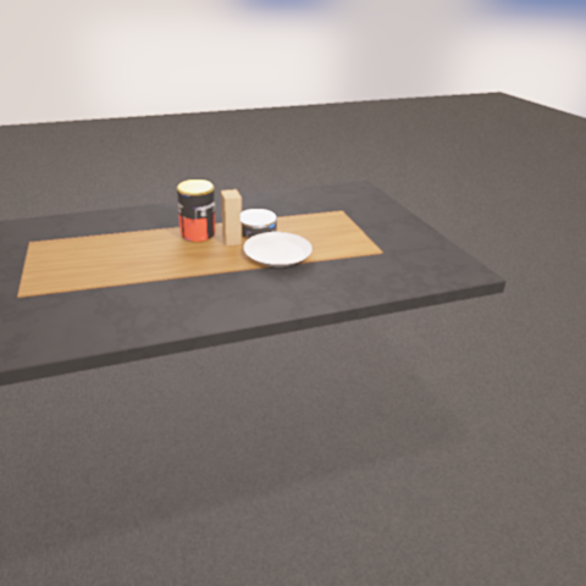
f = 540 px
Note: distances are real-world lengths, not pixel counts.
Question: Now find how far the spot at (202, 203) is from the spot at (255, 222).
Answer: 12.1 cm.

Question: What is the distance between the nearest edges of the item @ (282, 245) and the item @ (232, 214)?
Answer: 2.0 cm.

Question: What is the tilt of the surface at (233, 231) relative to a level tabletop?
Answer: 90°.

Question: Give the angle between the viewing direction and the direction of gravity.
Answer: 58°.

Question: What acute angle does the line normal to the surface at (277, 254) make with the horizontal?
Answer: 90°.

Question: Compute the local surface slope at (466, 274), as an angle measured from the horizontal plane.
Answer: 0°.

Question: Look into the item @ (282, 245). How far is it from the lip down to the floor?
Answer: 1.3 cm.

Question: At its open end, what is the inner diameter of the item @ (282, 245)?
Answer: 13.0 cm.

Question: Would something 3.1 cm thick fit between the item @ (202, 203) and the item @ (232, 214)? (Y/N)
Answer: N.

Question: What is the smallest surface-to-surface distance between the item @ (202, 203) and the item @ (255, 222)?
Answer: 4.7 cm.

